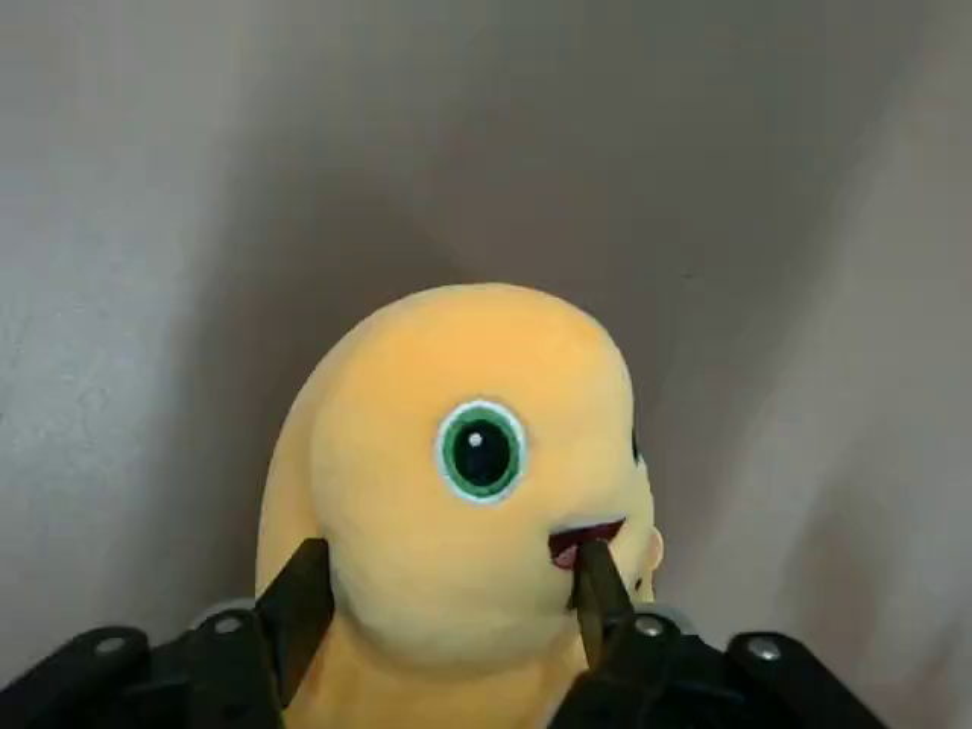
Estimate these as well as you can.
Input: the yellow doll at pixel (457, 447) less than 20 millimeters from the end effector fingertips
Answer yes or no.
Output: no
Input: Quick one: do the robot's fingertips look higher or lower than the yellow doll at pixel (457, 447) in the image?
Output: lower
